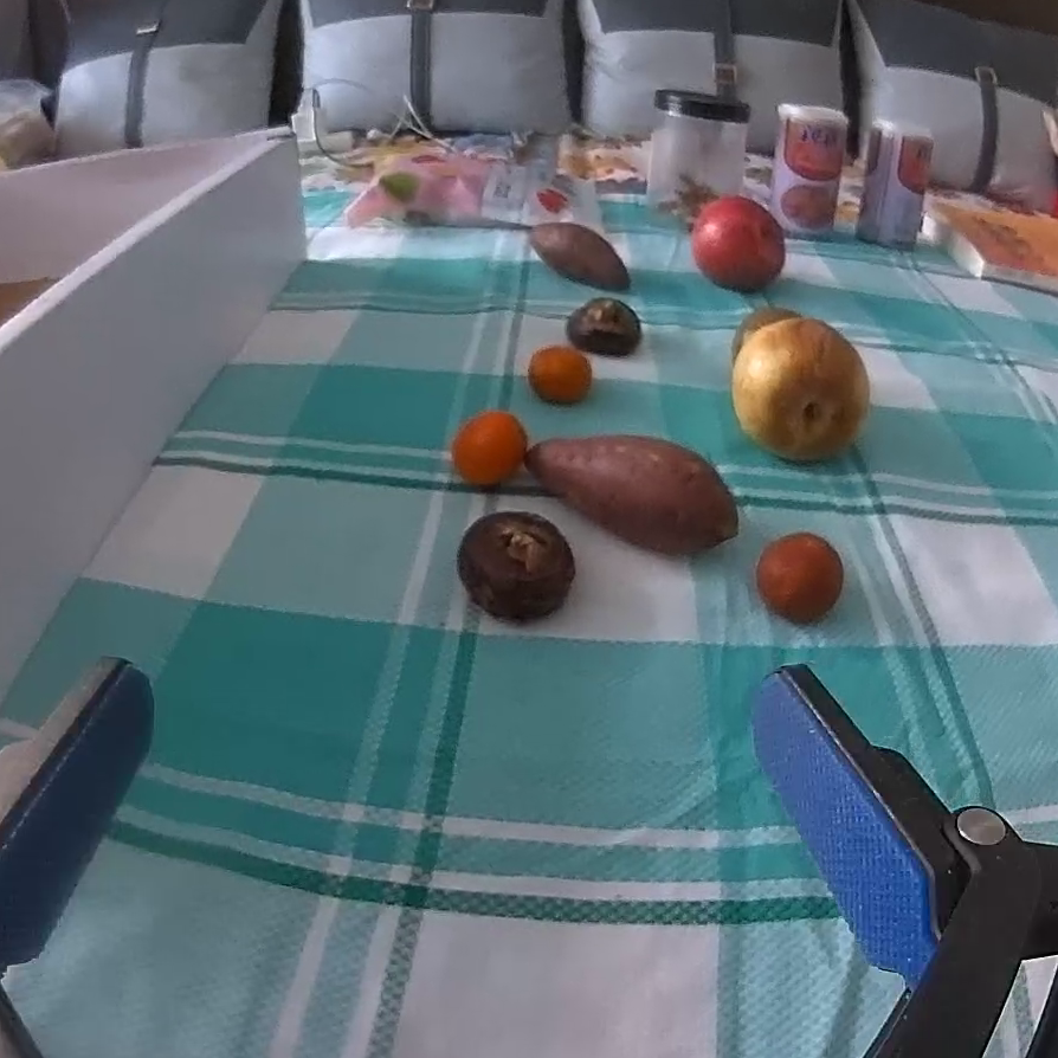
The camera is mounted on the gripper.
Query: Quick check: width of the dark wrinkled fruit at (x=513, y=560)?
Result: 40 millimeters
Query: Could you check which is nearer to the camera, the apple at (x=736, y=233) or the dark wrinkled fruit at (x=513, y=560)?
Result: the dark wrinkled fruit
